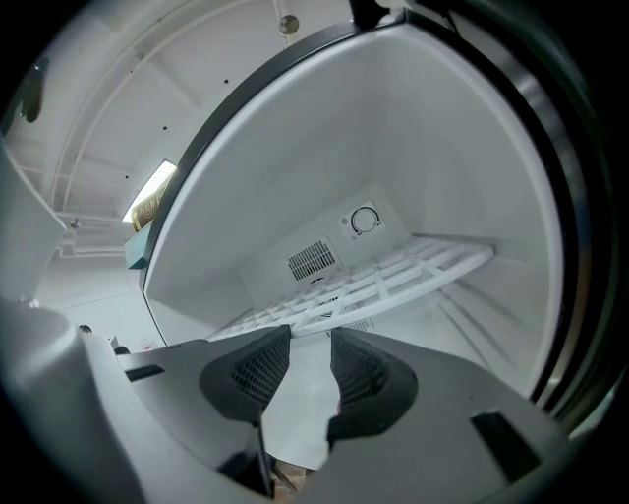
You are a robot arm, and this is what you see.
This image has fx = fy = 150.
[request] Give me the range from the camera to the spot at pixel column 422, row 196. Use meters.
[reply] approx. 0.11 meters
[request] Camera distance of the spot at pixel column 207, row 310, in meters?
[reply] approx. 0.23 meters
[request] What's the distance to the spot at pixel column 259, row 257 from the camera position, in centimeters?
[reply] approx. 30 centimeters
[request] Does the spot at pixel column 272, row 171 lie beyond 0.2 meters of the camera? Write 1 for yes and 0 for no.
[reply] 0
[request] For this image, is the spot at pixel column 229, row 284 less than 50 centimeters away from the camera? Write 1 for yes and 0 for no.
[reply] 1
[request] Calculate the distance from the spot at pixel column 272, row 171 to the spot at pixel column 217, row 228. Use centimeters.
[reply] approx. 7 centimeters
